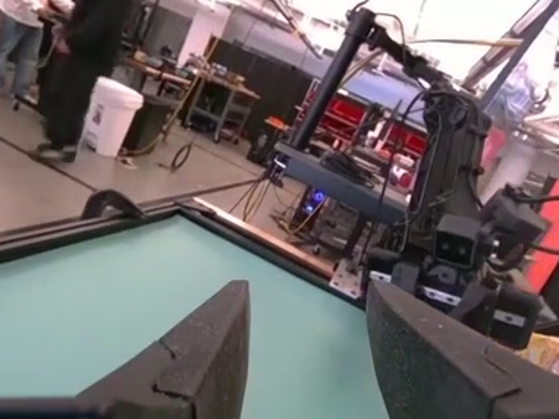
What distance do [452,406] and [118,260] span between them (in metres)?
0.532

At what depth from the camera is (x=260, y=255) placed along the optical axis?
78.1 cm

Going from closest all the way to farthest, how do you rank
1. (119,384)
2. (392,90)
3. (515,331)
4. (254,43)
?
(119,384), (515,331), (392,90), (254,43)

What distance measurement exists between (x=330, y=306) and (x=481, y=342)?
64.1 centimetres

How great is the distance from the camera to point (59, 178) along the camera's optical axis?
3.198 metres

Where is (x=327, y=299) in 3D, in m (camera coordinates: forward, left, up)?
(0.729, -0.074, -0.139)

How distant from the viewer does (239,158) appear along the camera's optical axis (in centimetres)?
547.2

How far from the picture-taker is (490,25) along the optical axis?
4.078m

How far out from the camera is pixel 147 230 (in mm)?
677

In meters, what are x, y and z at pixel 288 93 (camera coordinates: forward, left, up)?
(5.214, -0.092, 1.268)

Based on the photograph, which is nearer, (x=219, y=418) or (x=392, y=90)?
(x=219, y=418)

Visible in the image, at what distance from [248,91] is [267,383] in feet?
16.540

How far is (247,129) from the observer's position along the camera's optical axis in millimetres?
5351

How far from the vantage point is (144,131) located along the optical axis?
4.394 meters

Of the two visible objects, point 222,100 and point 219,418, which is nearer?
point 219,418

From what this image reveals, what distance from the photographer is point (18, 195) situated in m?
2.682

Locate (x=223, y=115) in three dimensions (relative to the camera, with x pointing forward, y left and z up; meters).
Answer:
(5.318, 0.625, 1.053)

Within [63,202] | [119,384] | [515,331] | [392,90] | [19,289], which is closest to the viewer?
[119,384]

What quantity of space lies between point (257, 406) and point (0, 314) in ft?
0.742

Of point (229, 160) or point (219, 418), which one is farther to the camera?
point (229, 160)

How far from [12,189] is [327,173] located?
2.269m

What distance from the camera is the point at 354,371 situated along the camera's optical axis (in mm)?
545

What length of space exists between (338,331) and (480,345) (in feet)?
1.903
